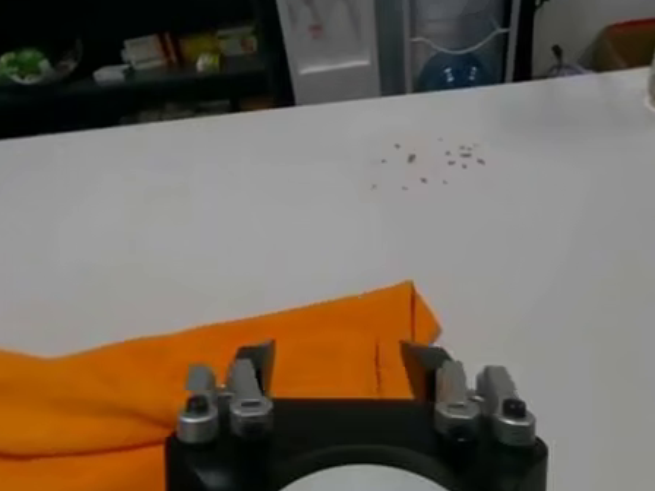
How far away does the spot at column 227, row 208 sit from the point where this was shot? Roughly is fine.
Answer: 50 cm
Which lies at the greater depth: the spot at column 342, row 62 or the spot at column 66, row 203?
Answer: the spot at column 342, row 62
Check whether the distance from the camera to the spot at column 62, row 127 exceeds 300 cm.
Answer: no
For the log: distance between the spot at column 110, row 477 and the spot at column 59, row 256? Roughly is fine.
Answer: 27 cm
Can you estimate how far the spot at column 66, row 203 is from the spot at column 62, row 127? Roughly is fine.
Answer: 188 cm
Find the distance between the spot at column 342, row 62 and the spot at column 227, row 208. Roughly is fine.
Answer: 125 cm
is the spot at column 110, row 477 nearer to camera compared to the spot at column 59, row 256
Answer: yes
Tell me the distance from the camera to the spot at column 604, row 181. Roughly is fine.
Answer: 44 cm
